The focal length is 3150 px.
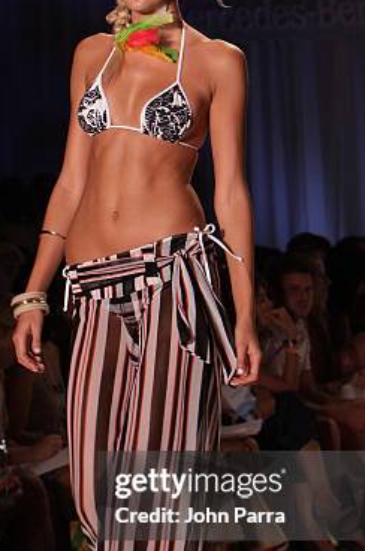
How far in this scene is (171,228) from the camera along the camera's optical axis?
3682 millimetres

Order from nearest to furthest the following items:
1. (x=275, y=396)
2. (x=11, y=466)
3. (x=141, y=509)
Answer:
(x=141, y=509) → (x=11, y=466) → (x=275, y=396)

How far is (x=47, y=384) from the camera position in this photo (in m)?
6.62

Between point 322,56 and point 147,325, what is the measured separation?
8.23m

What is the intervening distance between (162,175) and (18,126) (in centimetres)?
679

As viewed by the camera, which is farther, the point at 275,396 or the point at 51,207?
the point at 275,396

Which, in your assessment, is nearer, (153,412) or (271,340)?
(153,412)

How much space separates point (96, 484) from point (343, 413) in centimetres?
443

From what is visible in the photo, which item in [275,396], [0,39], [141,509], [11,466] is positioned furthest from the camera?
[0,39]

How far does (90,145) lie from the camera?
3838 millimetres

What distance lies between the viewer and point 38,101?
1052 centimetres

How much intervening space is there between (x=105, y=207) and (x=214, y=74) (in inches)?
8.1

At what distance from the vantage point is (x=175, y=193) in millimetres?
3700

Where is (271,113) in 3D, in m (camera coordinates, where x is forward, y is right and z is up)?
(11.46, 0.32, 0.59)

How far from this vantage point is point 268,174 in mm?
11274

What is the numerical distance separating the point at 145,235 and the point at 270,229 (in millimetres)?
7649

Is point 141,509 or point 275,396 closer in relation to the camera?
point 141,509

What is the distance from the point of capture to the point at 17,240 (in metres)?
8.22

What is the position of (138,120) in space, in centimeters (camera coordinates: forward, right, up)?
(369, -5, 18)

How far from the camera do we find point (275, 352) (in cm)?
780

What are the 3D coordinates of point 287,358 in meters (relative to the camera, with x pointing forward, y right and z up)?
(7.77, 0.26, -0.20)

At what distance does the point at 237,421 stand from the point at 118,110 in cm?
357

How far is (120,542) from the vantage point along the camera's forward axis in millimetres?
3667
